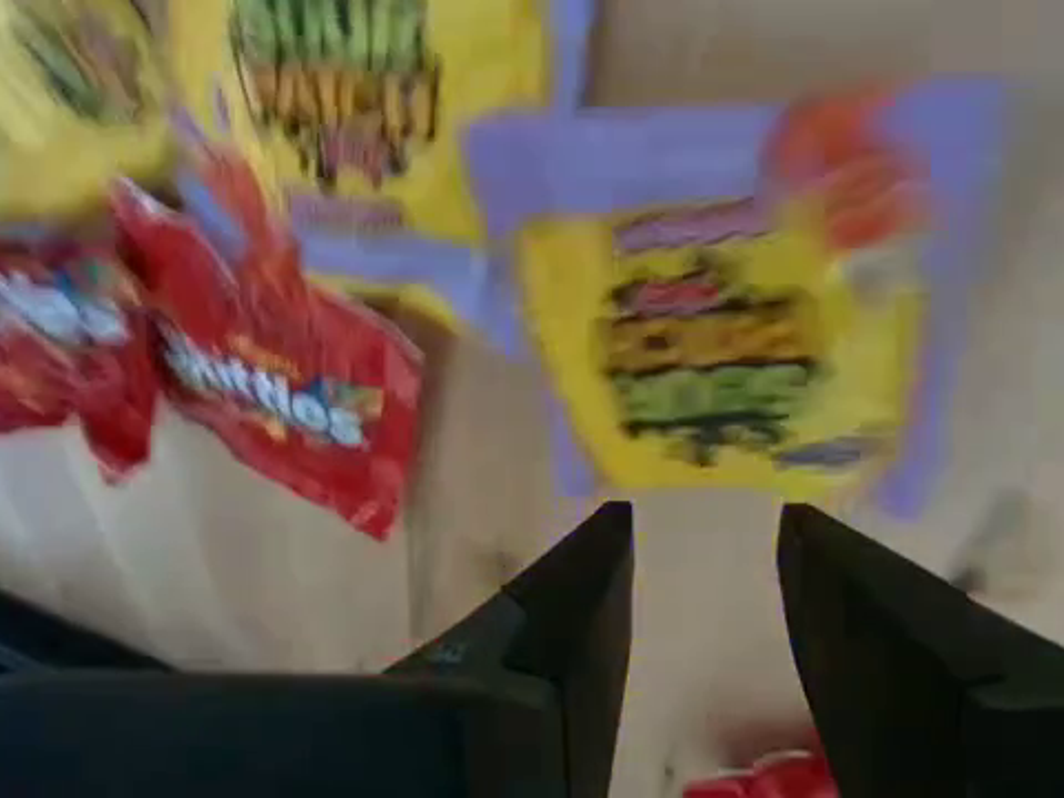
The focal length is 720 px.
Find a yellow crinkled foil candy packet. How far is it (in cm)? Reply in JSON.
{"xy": [32, 87], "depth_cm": 15.6}
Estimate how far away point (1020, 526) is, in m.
0.140
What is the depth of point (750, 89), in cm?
11.0
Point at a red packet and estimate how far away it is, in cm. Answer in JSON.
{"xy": [293, 369], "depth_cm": 17.2}
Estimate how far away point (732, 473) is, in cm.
15.5
